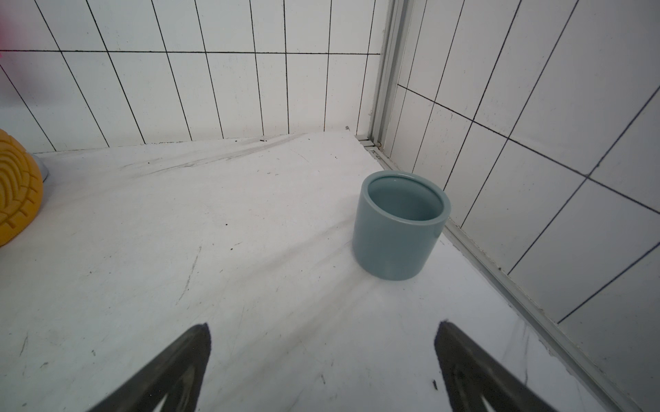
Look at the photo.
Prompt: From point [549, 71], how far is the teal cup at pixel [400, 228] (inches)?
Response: Roughly 8.8 in in a straight line.

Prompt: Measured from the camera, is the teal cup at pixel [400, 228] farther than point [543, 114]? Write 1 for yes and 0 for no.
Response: 0

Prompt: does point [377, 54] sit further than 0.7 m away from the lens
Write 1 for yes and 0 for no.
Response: 0

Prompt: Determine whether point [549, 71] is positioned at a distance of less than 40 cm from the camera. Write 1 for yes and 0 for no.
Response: 1

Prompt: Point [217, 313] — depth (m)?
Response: 0.192 m from the camera.

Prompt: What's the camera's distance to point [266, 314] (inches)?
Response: Depth: 7.7 in.

